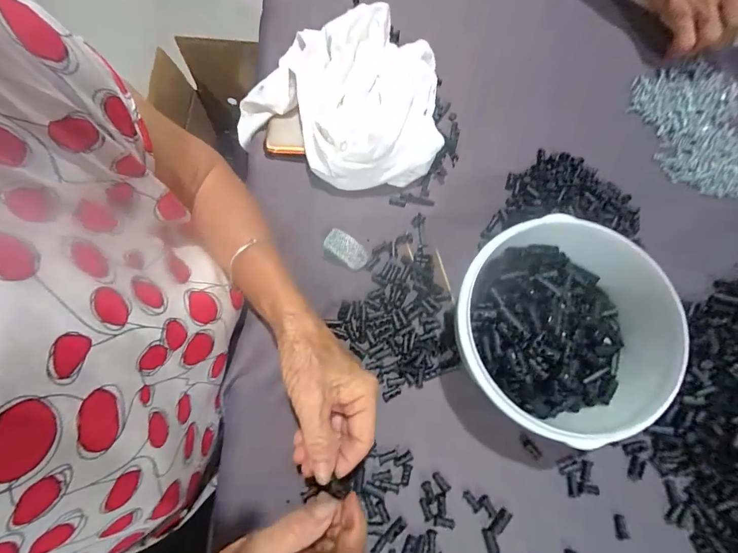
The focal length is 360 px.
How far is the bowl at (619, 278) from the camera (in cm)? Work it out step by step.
Edge pixels: (575, 217), (575, 449)
Real span ~ 19.0 cm
Span in the image = 449 - 217 = 232 px
Depth = focal length * real span / span in the image = 360 * 19.0 / 232 = 29.5 cm
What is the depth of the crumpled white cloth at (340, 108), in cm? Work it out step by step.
Edge pixels: (237, 138), (444, 138)
Real span ~ 20.8 cm
Span in the image = 444 - 237 = 207 px
Depth = focal length * real span / span in the image = 360 * 20.8 / 207 = 36.2 cm
